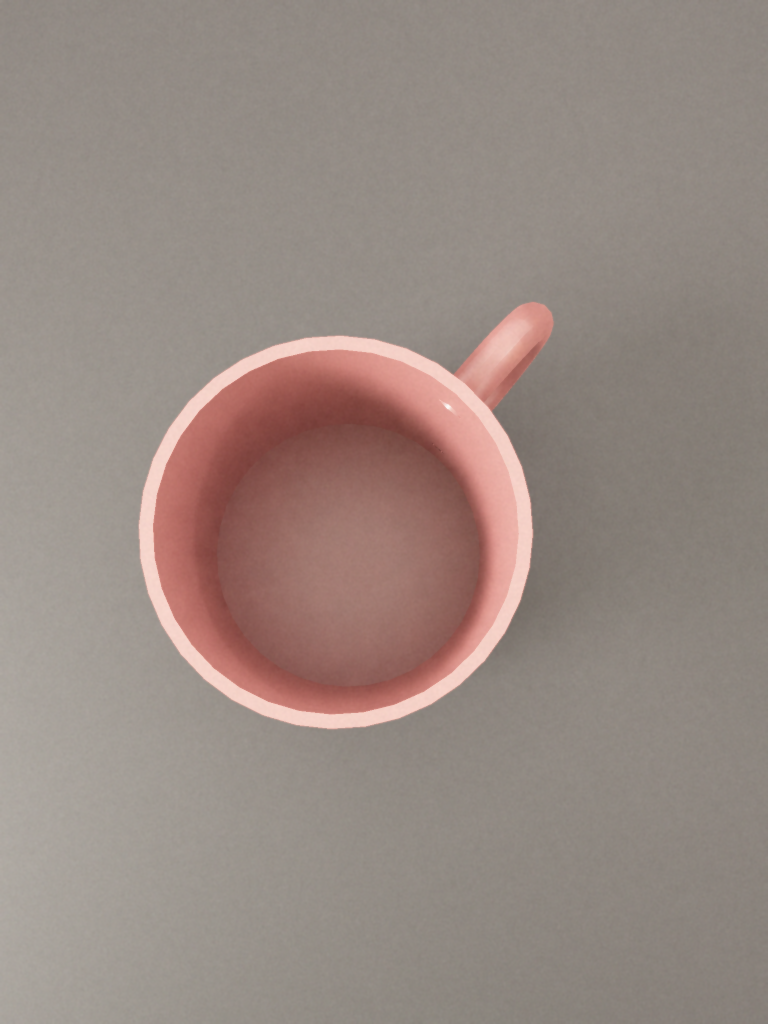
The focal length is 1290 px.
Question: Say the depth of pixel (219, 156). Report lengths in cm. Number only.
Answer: 40.3

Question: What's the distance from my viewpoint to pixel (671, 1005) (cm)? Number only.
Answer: 38.3

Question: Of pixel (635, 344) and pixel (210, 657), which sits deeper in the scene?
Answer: pixel (635, 344)

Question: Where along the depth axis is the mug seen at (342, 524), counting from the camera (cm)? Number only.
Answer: 39.0

